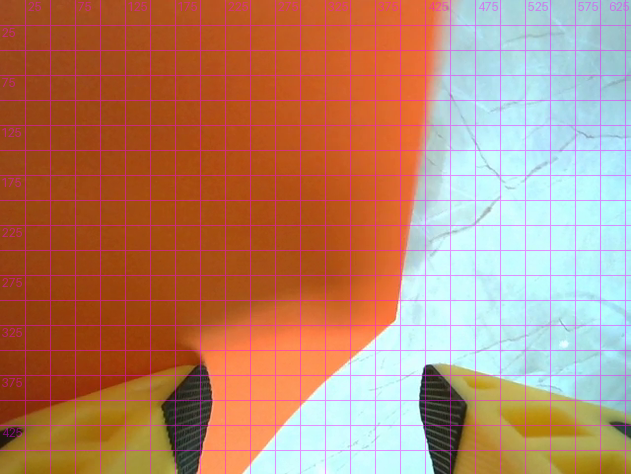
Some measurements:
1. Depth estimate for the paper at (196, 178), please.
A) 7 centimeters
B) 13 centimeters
A) 7 centimeters
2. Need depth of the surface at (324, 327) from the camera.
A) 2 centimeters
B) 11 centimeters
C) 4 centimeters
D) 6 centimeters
B) 11 centimeters
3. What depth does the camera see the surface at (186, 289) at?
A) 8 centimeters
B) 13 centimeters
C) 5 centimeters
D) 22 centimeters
A) 8 centimeters
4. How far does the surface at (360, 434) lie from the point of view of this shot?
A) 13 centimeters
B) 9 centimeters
A) 13 centimeters
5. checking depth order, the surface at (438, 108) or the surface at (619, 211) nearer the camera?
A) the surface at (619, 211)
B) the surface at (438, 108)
B) the surface at (438, 108)
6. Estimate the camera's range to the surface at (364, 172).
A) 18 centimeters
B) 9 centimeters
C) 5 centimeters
B) 9 centimeters
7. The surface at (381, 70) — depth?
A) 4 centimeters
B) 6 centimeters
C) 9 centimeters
C) 9 centimeters
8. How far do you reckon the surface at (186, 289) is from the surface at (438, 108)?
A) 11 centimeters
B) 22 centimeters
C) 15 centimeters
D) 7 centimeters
D) 7 centimeters
